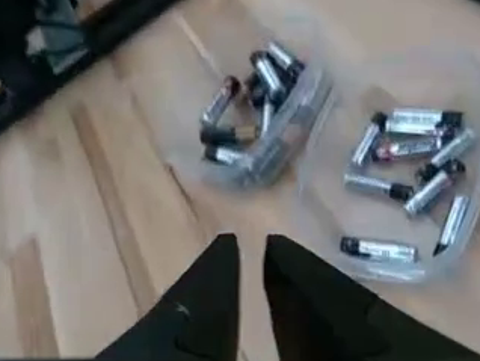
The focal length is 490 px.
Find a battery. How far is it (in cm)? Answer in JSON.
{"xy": [379, 249], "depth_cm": 28.8}
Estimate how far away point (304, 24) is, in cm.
44.9
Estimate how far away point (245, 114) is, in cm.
41.7
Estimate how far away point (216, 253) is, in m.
0.094
